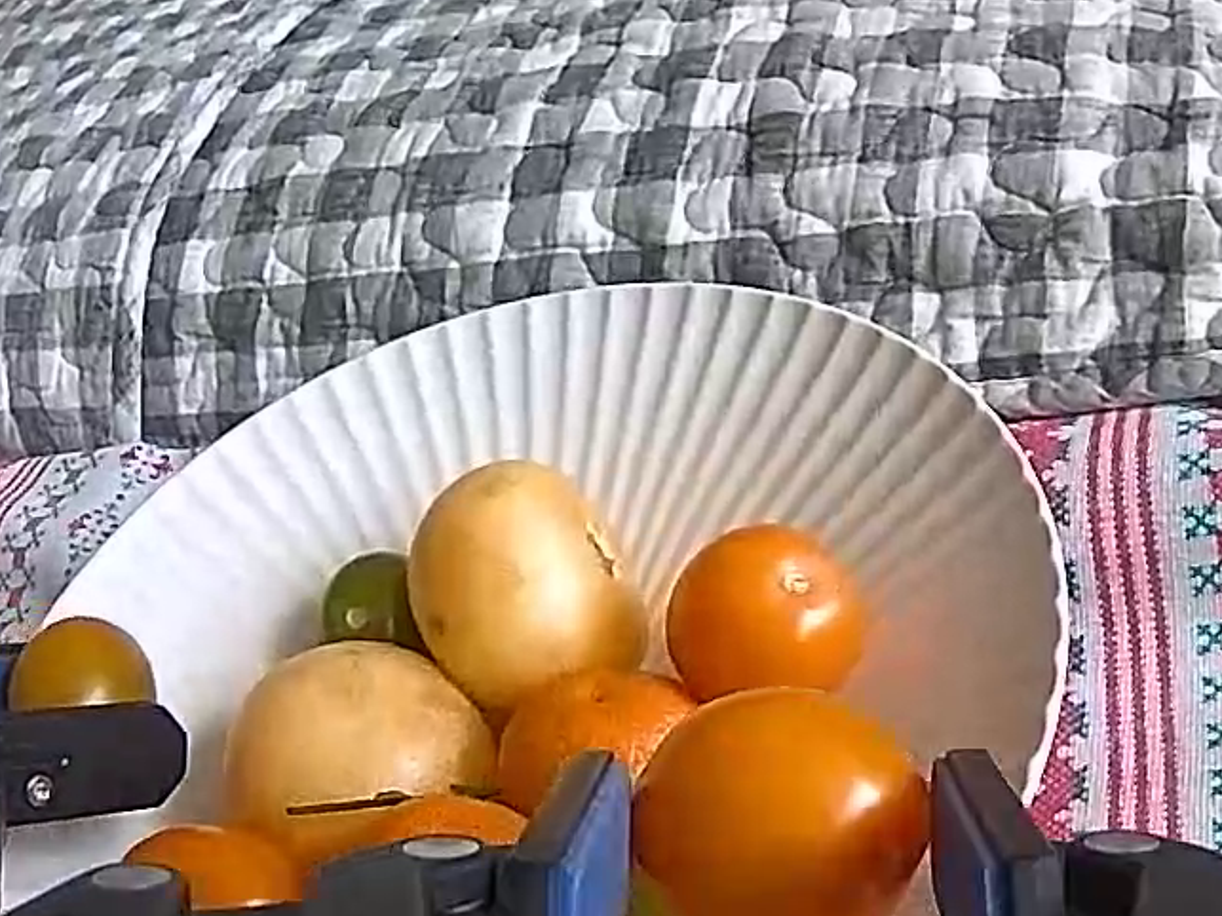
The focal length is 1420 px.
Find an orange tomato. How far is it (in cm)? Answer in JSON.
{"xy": [772, 816], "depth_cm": 13.5}
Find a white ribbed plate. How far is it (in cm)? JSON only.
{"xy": [698, 413], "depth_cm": 29.1}
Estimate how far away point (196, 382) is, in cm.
37.0
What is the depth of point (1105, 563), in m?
0.26
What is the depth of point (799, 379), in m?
0.28
